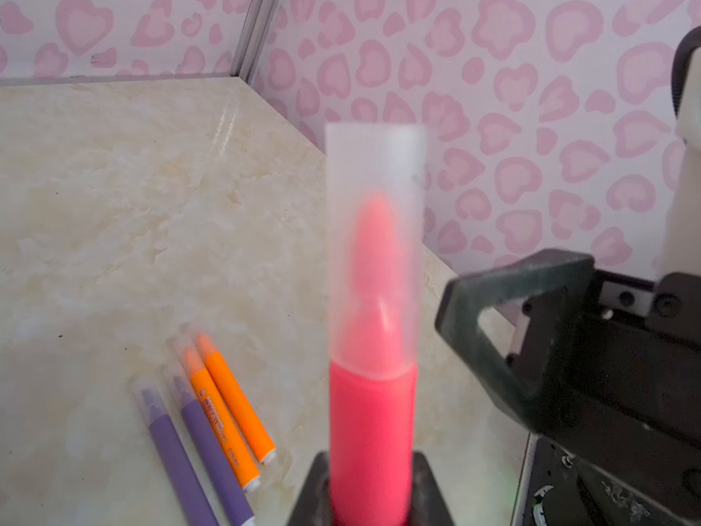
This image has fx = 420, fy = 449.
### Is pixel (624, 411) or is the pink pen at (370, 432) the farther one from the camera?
pixel (624, 411)

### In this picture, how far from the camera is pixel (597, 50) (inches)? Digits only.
20.9

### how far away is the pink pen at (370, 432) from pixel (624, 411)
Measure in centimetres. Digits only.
11.7

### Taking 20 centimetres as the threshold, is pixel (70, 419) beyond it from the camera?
yep

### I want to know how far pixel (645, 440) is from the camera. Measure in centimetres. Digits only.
13.5

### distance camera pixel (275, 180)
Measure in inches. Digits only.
24.1

